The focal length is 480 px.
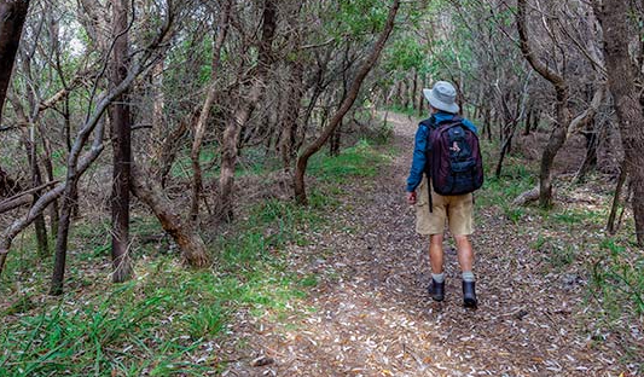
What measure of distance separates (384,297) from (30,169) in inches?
179

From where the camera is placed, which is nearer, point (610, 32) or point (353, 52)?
point (610, 32)

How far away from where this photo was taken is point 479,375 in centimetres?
356

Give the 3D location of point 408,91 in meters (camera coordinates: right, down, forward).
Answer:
(5.34, -5.95, 28.58)

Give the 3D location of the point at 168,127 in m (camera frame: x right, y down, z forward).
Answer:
(-1.99, -0.81, 6.37)

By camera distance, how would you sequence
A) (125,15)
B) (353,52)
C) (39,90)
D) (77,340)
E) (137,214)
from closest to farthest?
(77,340), (125,15), (39,90), (137,214), (353,52)

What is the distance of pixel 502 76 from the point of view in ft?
37.4

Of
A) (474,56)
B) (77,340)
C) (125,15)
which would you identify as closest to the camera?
(77,340)

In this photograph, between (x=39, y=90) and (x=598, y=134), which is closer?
(x=39, y=90)

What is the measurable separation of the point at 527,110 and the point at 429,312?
9796mm

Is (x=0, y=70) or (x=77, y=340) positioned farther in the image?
(x=77, y=340)

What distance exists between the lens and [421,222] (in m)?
4.52

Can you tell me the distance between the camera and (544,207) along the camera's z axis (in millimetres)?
7631

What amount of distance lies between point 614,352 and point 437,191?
1.82 metres

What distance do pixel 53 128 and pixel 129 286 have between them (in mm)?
3227

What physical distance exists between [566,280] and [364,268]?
2.18 metres

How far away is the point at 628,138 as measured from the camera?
2923 mm

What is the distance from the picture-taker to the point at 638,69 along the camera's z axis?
4.92m

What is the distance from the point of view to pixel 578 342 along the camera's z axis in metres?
3.77

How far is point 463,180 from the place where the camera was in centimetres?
420

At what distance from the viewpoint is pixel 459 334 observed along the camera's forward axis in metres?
4.10

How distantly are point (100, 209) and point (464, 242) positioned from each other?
4286 mm

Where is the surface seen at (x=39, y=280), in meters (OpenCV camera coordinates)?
(-3.00, 0.97, 5.41)
